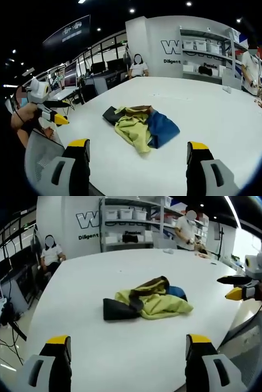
<question>Let me know the depth of the white table near [117, 268]. I need it in centimetres. Roughly is fine.</question>
<answer>The camera is 62 cm from the white table near [117, 268].</answer>
<question>distance camera pixel [186, 279]
I need it in centimetres. Roughly is fine.</question>
<answer>The depth is 53 cm.</answer>
<question>i need the depth for the crumpled garment near [148, 302]
I need it in centimetres. Roughly is fine.</question>
<answer>It's 33 cm away.</answer>
